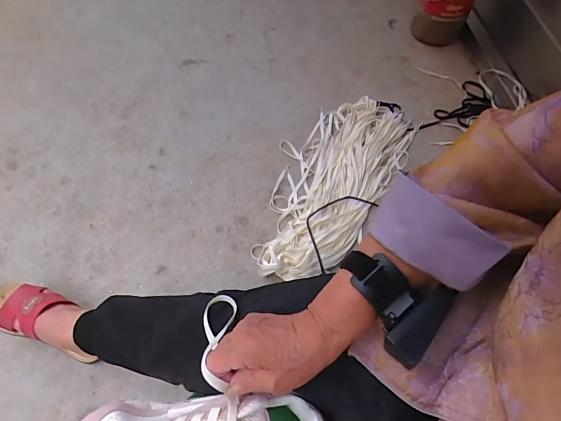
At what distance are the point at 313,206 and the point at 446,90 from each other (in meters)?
0.615

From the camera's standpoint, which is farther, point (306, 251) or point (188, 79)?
point (188, 79)

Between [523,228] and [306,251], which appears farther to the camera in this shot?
[306,251]

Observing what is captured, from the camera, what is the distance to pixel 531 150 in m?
0.248

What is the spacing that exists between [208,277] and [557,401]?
0.636 m

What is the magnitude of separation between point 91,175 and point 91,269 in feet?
0.753

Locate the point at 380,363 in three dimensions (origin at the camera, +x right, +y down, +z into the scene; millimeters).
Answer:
(91, 140, 331)

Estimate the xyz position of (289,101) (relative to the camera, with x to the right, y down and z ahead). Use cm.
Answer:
(2.5, -30.4, 100.8)

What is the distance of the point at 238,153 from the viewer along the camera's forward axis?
939mm

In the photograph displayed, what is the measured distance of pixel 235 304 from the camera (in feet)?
1.271

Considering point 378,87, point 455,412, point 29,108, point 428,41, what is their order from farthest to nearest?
point 428,41
point 378,87
point 29,108
point 455,412

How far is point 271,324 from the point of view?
0.309 metres

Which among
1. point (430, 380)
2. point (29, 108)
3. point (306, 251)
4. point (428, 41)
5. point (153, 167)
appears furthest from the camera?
point (428, 41)

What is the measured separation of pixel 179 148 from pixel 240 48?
432 millimetres

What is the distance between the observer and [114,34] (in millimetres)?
1170

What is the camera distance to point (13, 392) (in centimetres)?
63.7

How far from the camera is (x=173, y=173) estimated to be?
872 millimetres

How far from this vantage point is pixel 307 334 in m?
0.297

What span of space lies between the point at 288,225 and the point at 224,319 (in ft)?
1.412

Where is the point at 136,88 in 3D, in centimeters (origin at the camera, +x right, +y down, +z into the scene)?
(-40.2, -34.2, 101.1)

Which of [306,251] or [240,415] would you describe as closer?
[240,415]

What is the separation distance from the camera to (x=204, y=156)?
3.026ft

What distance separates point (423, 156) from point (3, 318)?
0.968 m
